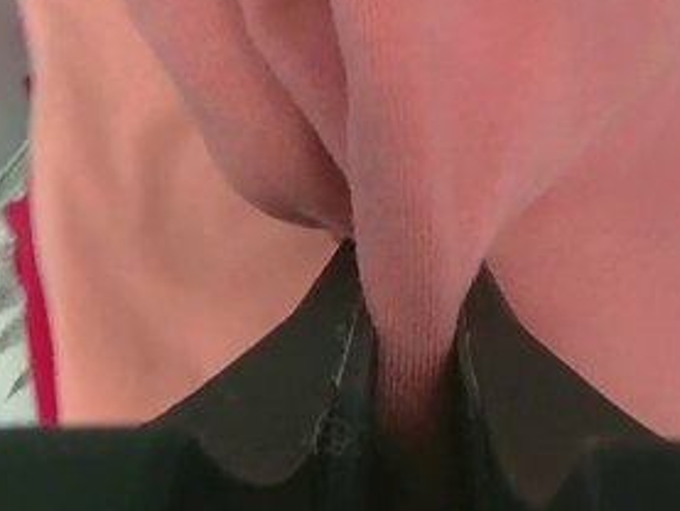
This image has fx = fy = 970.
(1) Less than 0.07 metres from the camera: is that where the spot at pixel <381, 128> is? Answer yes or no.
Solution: no
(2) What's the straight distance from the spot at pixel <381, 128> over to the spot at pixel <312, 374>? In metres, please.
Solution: 0.028 metres
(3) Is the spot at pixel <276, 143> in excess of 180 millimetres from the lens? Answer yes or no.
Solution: no
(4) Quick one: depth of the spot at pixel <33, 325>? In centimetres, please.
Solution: 36.9 centimetres
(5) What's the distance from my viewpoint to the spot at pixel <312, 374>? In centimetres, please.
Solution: 9.4 centimetres
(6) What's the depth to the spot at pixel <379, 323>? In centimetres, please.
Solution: 10.8 centimetres
